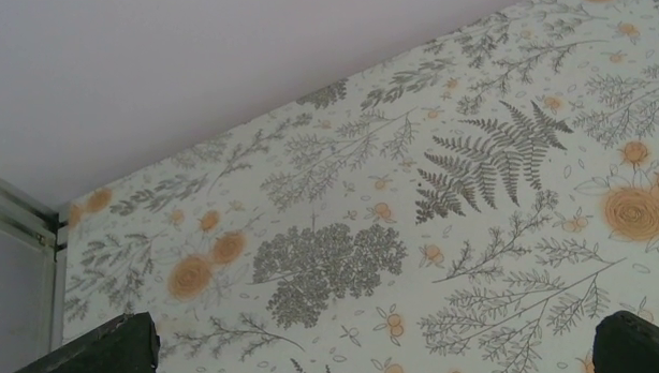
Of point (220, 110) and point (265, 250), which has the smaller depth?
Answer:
point (265, 250)
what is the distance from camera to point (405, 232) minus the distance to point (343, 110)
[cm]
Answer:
-9.1 cm
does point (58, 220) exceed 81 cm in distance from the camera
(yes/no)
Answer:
no
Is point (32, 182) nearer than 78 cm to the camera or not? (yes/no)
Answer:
yes
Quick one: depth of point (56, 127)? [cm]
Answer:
46.0 cm
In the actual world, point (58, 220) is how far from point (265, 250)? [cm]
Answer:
27.2 cm
